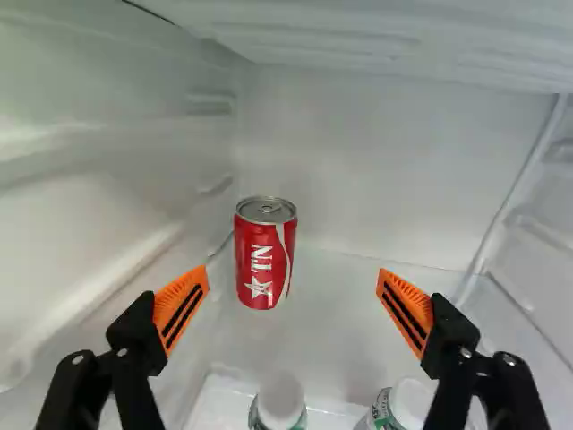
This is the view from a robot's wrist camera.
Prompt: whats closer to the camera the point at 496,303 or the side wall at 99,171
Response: It looks like the side wall at 99,171 is nearer.

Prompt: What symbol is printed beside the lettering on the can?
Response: A white star

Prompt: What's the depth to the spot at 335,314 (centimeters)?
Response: Somewhere near 38.2 cm.

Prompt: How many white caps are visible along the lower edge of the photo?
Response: There are two white caps.

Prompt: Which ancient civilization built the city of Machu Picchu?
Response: The Inca civilization

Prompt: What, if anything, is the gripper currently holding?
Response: Nothing

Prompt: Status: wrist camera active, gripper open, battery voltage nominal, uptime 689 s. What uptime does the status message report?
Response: 689 s

